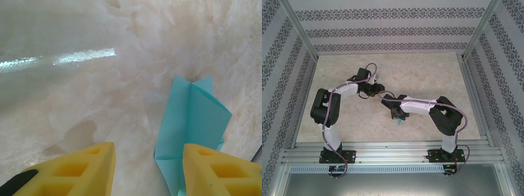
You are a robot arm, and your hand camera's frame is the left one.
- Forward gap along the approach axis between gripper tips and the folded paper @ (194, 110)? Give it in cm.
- Roughly 11.8 cm.
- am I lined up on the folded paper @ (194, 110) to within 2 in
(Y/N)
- N
